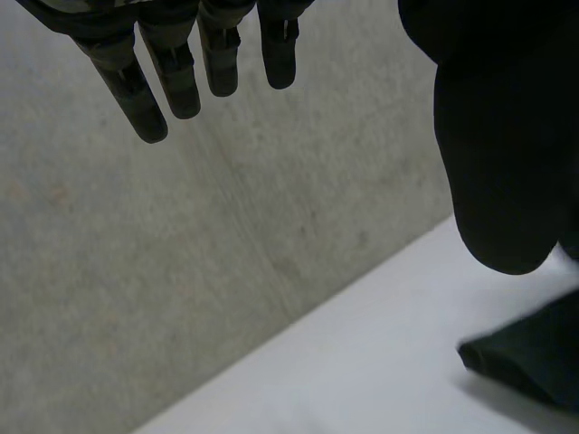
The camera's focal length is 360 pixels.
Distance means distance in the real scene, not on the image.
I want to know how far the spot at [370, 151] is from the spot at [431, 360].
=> 50.5cm
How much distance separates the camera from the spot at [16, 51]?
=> 57.1cm
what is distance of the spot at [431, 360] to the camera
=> 38.4cm
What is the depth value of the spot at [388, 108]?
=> 81.1cm
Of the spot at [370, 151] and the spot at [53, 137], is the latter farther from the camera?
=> no
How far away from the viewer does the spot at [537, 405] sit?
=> 27.6cm
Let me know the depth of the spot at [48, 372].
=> 55.4cm
